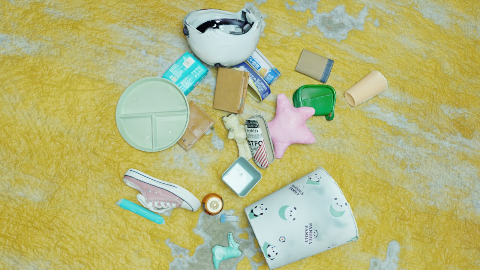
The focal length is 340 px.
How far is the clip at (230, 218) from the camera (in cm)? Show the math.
Opposite edges: (220, 218), (239, 218)
Real size ≈ 5.7 cm
Size in pixels = 239 − 220 = 19 px
Depth = focal length × real size / size in pixels = 340 × 5.7 / 19 = 102.0 cm
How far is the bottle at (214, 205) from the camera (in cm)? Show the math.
Opposite edges: (212, 192), (212, 215)
Real size ≈ 6.4 cm
Size in pixels = 215 − 192 = 23 px
Depth = focal length × real size / size in pixels = 340 × 6.4 / 23 = 94.6 cm
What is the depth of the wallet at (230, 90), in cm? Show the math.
Opposite edges: (234, 69), (228, 111)
Real size ≈ 13.2 cm
Size in pixels = √((234 − 228)² + (111 − 69)²) = 42 px
Depth = focal length × real size / size in pixels = 340 × 13.2 / 42 = 106.9 cm
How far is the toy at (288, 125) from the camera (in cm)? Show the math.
Opposite edges: (280, 93), (280, 158)
Real size ≈ 20.2 cm
Size in pixels = 158 − 93 = 65 px
Depth = focal length × real size / size in pixels = 340 × 20.2 / 65 = 105.7 cm
